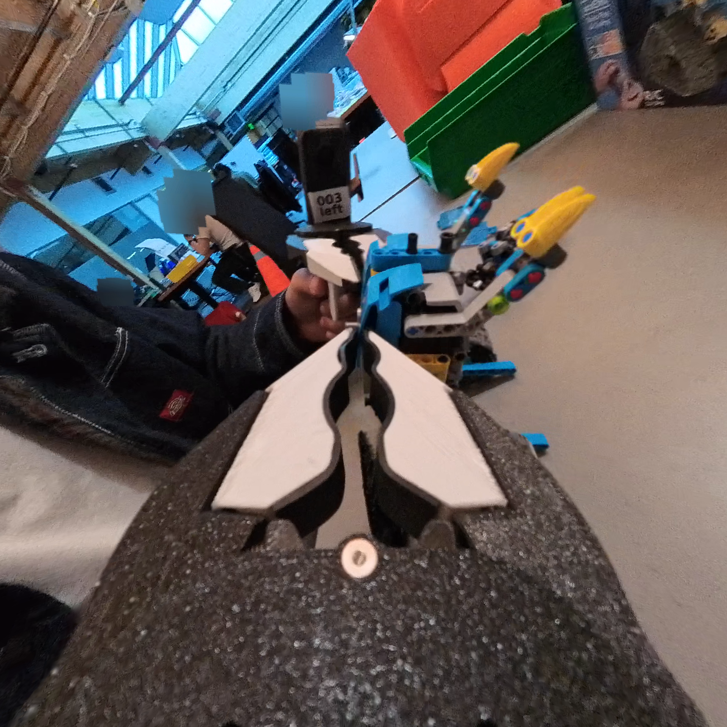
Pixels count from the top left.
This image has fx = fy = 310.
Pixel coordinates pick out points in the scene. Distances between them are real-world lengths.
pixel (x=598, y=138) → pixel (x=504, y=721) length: 0.556 meters
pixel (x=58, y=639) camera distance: 0.222 meters
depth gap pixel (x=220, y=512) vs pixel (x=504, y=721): 0.027 meters
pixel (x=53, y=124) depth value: 3.958 meters
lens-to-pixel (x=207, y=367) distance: 0.462 meters
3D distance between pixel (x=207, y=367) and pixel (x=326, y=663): 0.481 meters
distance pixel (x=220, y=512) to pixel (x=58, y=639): 0.303 meters
